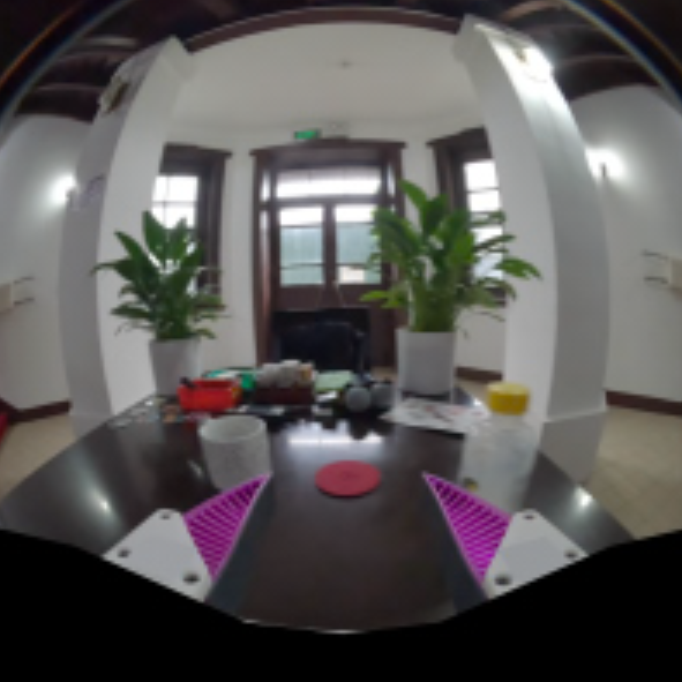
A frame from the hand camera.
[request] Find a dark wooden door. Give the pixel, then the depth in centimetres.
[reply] (323,250), 359.2 centimeters
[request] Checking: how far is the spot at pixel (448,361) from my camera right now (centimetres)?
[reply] 72.8 centimeters.
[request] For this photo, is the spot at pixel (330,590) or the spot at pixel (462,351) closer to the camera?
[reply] The spot at pixel (330,590).
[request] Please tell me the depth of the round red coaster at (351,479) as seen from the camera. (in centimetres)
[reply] 37.6 centimeters.
